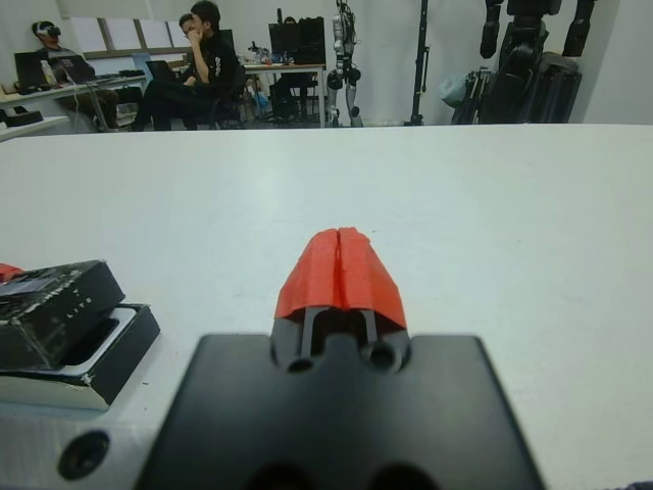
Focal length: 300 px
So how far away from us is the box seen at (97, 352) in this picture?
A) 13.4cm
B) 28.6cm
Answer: A
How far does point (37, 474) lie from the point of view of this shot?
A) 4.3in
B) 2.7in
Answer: A
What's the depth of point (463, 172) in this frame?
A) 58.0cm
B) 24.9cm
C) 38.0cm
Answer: C
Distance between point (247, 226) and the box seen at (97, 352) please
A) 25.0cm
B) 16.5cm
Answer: B
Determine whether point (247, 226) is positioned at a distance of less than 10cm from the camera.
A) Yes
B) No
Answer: B
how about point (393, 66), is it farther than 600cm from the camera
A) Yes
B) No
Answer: B
